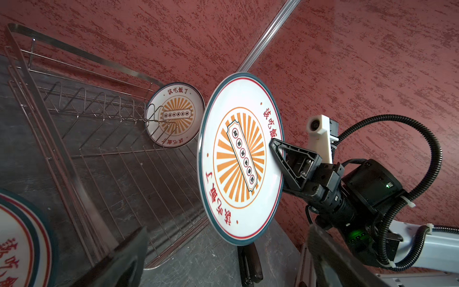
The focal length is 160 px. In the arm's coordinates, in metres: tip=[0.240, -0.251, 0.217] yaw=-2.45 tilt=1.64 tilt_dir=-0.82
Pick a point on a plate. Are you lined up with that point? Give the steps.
Plate: at (239, 174)
Spot straight below the gripper: below the image
Error right in the image ≈ 0.025 m
Error up in the image ≈ 0.091 m
Image right, in the arm's axes = (cos(yaw), sin(yaw)) = (cos(-2.45), sin(-2.45)) = (-0.770, -0.638)
Image up, in the arm's axes = (-sin(yaw), cos(yaw)) = (0.638, -0.770)
Move = error right × image right + error up × image up = 0.025 × (-0.770, -0.638) + 0.091 × (0.638, -0.770) = (0.039, -0.086) m
Target = tip + move = (0.240, -0.251) + (0.039, -0.086) = (0.279, -0.337) m
Length of the move = √(0.039² + (-0.086)²) = 0.094 m
Lined up (within 0.02 m)? 0.094 ≥ 0.02, so no
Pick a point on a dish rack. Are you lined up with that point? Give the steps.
Dish rack: at (126, 182)
Spot straight below the gripper: below the image
Error right in the image ≈ -0.084 m
Error up in the image ≈ 0.202 m
Image right, in the arm's axes = (cos(yaw), sin(yaw)) = (cos(-2.45), sin(-2.45)) = (-0.770, -0.638)
Image up, in the arm's axes = (-sin(yaw), cos(yaw)) = (0.638, -0.770)
Move = error right × image right + error up × image up = -0.084 × (-0.770, -0.638) + 0.202 × (0.638, -0.770) = (0.194, -0.102) m
Target = tip + move = (0.240, -0.251) + (0.194, -0.102) = (0.434, -0.353) m
Length of the move = √(0.194² + (-0.102)²) = 0.219 m
Lined up (within 0.02 m)? 0.219 ≥ 0.02, so no
